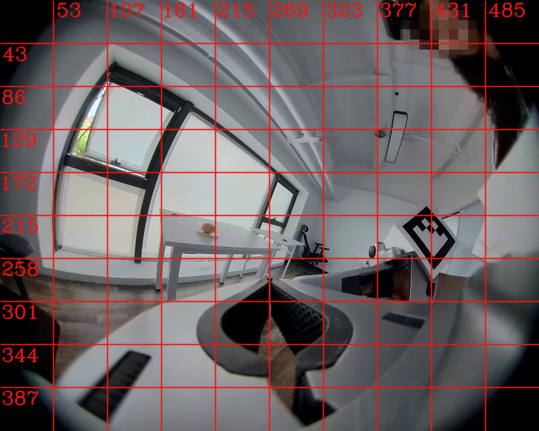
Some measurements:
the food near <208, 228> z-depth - 0.74 m
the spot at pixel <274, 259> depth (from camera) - 2.80 m
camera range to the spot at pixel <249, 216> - 2.08 m
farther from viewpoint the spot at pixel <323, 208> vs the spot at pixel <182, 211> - The spot at pixel <323, 208>
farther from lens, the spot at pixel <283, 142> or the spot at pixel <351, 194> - The spot at pixel <351, 194>
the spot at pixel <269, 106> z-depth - 0.98 m
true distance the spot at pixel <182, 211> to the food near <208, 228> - 0.82 m
